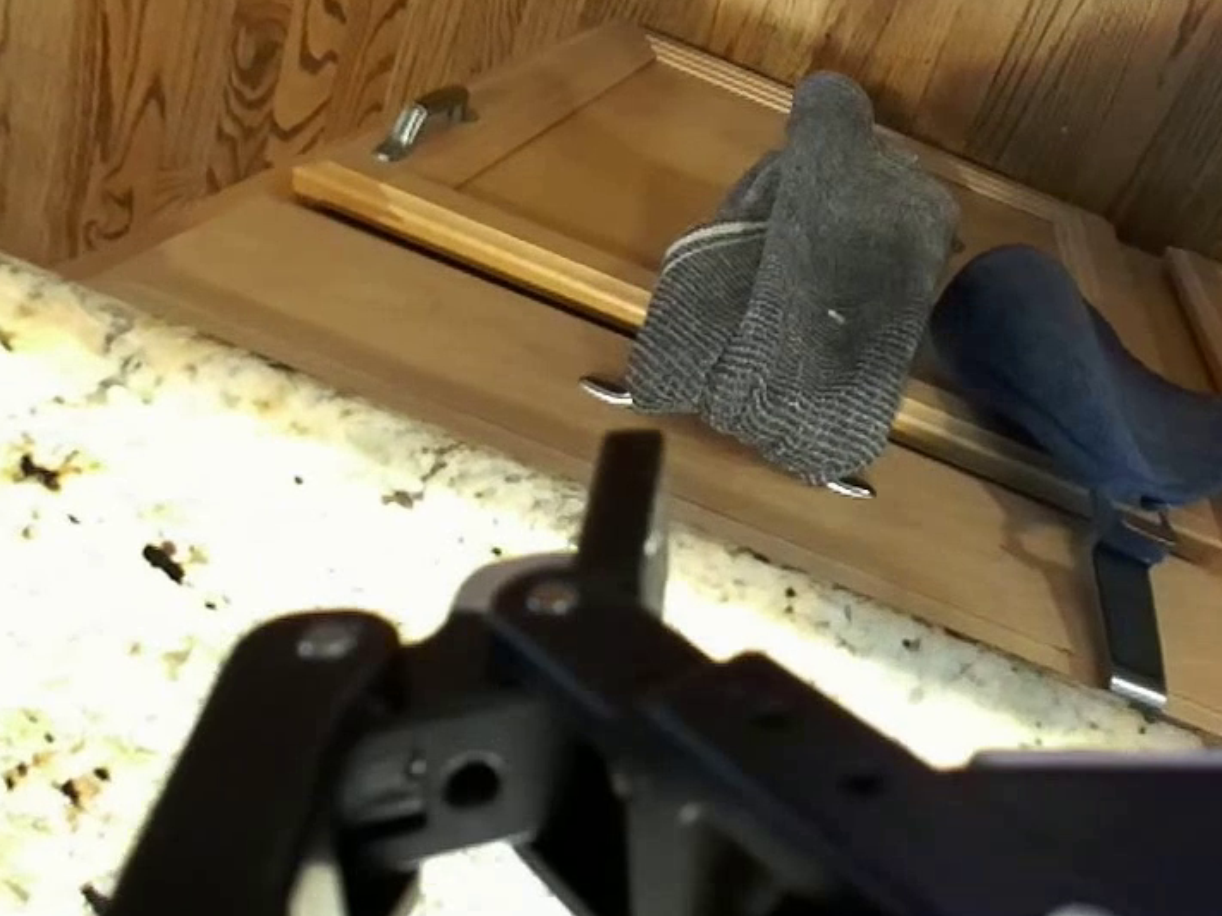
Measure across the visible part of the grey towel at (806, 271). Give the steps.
Real size ≈ 11.2 cm
Edges: (690, 231), (927, 313)
Size in the image = √((927 − 690)² + (313 − 231)²) = 251 px
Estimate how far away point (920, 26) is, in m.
1.211
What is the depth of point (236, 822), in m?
0.087
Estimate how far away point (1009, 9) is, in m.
1.195
